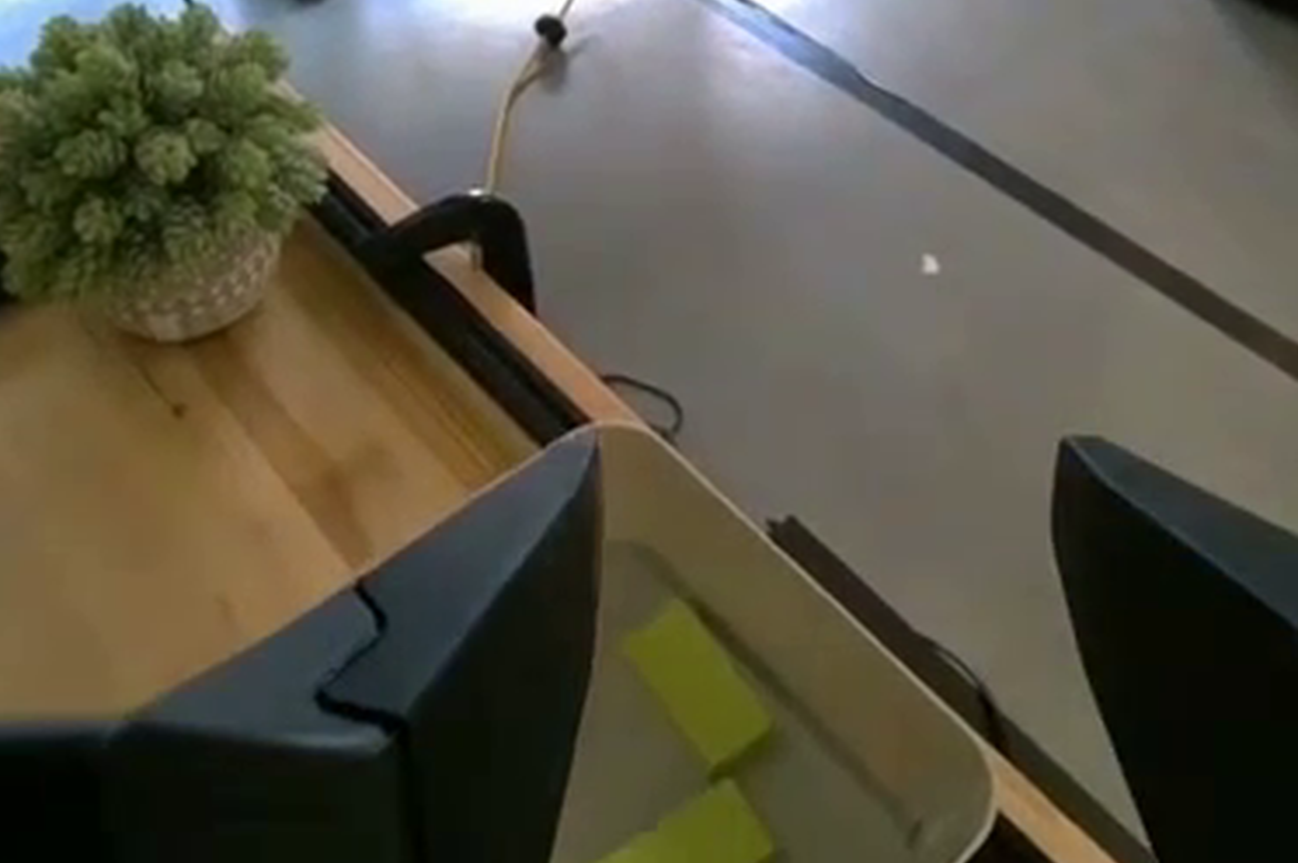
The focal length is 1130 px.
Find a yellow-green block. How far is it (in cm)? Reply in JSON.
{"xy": [680, 655], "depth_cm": 43.2}
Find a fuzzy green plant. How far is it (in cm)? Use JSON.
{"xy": [144, 165], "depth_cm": 46.1}
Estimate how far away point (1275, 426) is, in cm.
173.1
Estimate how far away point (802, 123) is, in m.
2.182
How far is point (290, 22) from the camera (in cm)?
228.0
